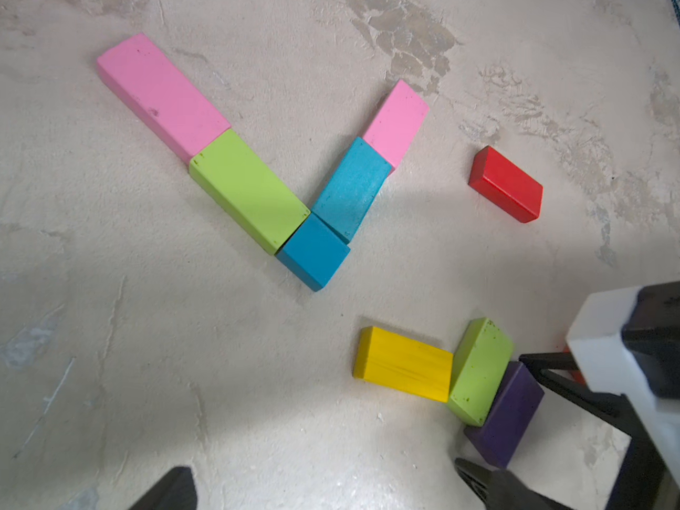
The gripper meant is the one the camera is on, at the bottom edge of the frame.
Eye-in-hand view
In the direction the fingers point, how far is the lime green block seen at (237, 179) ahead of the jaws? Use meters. 0.12 m in the pointing direction.
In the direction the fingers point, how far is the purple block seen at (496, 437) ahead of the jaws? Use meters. 0.09 m in the pointing direction.
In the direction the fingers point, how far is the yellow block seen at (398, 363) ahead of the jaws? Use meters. 0.10 m in the pointing direction.
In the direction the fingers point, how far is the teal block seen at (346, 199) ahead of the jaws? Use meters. 0.15 m in the pointing direction.
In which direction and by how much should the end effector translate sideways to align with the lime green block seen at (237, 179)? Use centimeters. Approximately 6 cm left.
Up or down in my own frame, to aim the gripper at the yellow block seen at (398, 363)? The gripper should go down.
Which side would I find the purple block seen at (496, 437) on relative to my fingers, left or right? Right, judging by the image.
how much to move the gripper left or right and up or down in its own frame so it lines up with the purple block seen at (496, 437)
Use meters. Go 0.09 m right and 0.09 m down.
